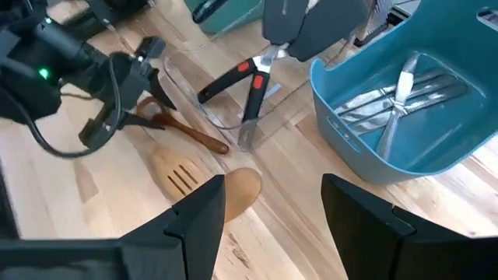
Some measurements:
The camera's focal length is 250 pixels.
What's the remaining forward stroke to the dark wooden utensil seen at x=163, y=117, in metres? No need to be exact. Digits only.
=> 0.33
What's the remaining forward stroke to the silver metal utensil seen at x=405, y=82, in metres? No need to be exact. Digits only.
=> 0.31
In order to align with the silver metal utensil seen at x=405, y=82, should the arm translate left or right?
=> right
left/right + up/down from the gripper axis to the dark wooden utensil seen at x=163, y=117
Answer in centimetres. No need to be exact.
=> left by 17; down by 6
